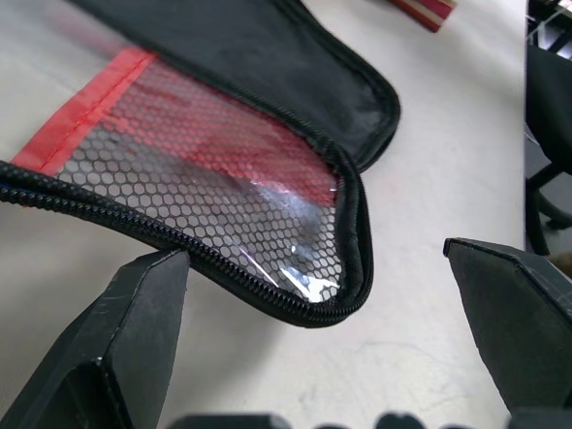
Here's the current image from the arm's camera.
[request] i need the depth for the spot at pixel x=50, y=120
Roughly is fine.
[reply] 13 cm
[request] closest to cam between the spot at pixel x=215, y=79 and the spot at pixel x=520, y=314?
[reply] the spot at pixel x=520, y=314
[request] 11 cm — is the spot at pixel x=133, y=288 closer than that to the camera?
[reply] yes
[request] Estimate the distance from the camera to the spot at pixel x=383, y=95. Roughly is fine.
[reply] 24 cm
